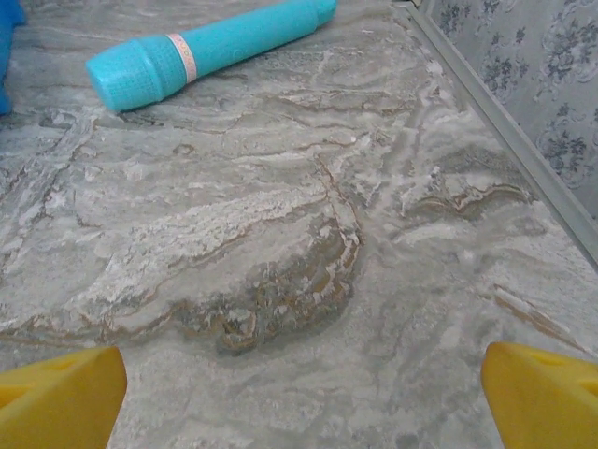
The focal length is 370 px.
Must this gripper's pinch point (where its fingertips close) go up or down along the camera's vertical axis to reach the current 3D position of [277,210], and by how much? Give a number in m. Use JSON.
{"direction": "up", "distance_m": 0.045}

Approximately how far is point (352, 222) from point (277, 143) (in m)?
0.085

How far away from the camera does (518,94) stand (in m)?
0.352

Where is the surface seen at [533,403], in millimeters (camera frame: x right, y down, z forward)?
(48, 37, 75)

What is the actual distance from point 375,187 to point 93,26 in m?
0.321

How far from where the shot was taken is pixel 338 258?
215 millimetres

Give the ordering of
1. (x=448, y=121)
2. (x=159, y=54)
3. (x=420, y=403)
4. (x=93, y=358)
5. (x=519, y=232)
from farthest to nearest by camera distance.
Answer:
(x=448, y=121) > (x=159, y=54) > (x=519, y=232) > (x=420, y=403) > (x=93, y=358)

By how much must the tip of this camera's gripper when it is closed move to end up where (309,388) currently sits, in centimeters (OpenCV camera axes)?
(0.3, 4.3, 8.1)

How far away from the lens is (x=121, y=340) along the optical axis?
0.184 metres

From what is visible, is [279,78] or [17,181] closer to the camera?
[17,181]

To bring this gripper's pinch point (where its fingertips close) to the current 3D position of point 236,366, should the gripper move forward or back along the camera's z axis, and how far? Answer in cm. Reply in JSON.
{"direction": "forward", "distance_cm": 8.6}

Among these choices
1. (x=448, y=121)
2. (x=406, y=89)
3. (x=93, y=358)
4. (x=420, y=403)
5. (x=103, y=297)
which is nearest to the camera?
(x=93, y=358)

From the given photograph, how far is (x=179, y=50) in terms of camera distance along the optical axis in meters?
0.268

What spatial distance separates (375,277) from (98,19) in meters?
0.371

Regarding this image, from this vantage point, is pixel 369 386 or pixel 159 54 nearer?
pixel 369 386

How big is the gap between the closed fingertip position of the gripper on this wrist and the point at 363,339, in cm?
10.3

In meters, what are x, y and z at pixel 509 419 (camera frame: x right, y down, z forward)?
(0.048, 0.045, 0.083)

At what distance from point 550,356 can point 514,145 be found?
0.255m

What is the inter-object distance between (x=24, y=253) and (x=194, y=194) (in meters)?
0.103

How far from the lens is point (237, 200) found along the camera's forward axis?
0.776 ft

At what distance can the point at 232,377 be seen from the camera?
0.578ft

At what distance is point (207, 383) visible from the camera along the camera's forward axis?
17.4 cm

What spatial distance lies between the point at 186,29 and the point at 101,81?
145mm

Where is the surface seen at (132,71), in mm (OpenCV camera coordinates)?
(-117, -107, 252)

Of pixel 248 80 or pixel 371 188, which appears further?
pixel 248 80

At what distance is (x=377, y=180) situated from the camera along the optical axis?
25.0 cm

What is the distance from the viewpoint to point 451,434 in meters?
0.165
